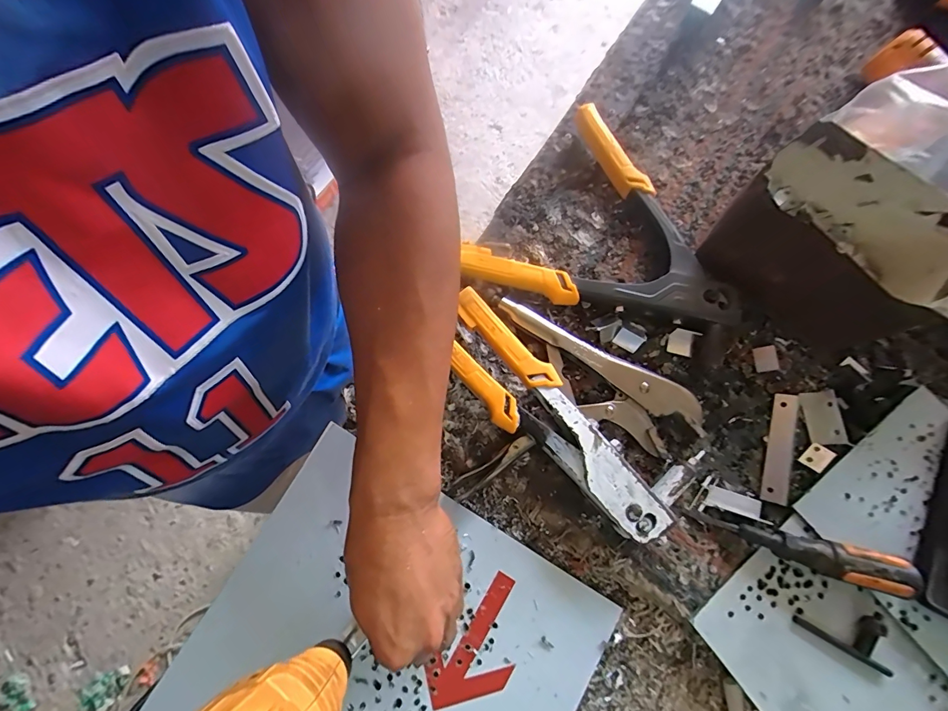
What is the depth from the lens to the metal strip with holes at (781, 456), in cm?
36.3
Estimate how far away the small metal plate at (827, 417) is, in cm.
36.6
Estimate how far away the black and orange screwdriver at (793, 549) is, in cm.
33.0
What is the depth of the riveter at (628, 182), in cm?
38.9
